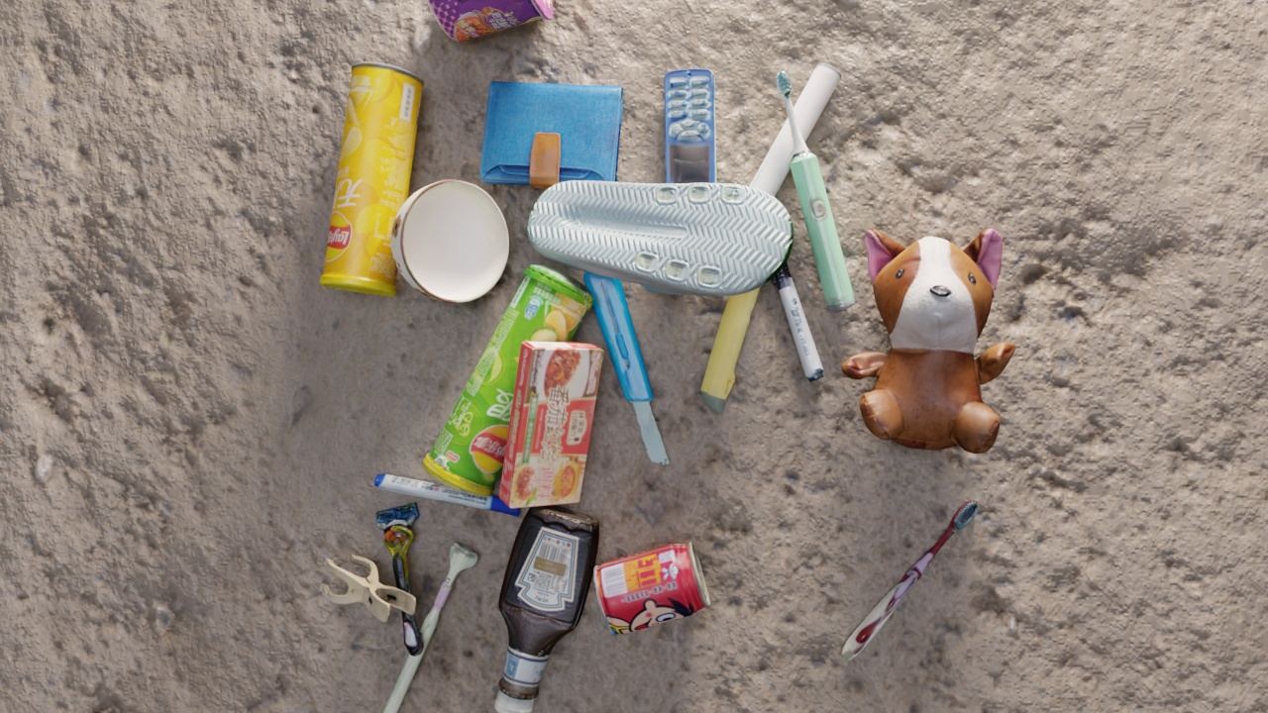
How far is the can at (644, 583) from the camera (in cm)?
83.0
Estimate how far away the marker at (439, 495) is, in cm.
88.0
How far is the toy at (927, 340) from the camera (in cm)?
79.5
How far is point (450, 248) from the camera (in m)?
0.828
